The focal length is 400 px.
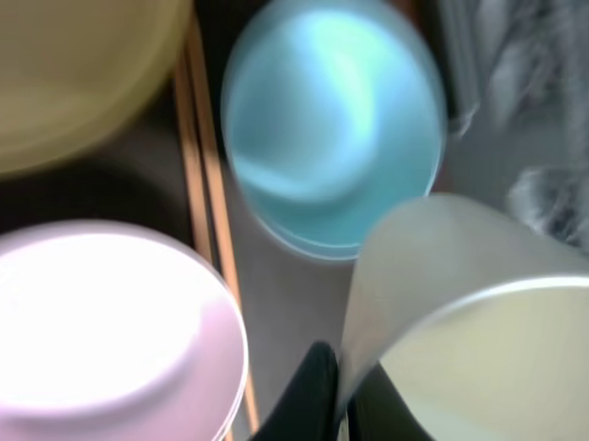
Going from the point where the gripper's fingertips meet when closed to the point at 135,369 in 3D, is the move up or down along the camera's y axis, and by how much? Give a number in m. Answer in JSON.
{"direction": "down", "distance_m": 0.044}

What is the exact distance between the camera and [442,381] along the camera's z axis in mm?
121

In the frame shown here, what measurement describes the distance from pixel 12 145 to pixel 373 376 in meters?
0.188

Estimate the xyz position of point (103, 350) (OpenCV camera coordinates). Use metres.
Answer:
(-0.094, 0.065, 0.208)

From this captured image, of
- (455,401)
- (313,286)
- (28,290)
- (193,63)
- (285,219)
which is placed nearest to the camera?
(455,401)

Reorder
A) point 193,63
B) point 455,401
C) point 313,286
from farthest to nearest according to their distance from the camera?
point 313,286 → point 193,63 → point 455,401

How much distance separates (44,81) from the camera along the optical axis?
0.190 meters

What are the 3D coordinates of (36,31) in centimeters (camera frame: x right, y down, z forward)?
(-11.3, -8.4, 18.8)

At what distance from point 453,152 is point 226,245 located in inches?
6.41

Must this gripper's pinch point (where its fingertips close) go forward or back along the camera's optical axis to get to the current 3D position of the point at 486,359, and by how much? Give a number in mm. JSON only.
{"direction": "forward", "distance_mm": 22}

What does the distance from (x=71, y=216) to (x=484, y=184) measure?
24.8 cm

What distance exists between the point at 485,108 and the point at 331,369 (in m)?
0.240

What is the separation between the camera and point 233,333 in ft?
0.649

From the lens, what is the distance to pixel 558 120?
1.001 ft

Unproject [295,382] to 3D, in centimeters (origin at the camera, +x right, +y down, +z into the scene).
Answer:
(0.0, 3.0, 7.4)

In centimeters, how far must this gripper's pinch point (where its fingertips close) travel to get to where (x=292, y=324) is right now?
16.3

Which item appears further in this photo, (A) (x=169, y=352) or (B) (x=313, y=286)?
(B) (x=313, y=286)

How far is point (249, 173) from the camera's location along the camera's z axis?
229 mm

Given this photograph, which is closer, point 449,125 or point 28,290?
point 28,290

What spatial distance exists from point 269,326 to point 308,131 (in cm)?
12.2

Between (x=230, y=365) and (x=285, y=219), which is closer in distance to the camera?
(x=230, y=365)

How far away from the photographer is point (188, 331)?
0.220 m

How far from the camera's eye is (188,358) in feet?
0.715

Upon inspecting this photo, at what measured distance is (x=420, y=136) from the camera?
0.747 feet

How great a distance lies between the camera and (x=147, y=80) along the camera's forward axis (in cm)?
20.8

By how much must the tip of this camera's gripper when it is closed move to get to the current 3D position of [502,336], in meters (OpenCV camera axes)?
(0.054, 0.001, 0.020)

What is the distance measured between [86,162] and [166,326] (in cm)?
9.2
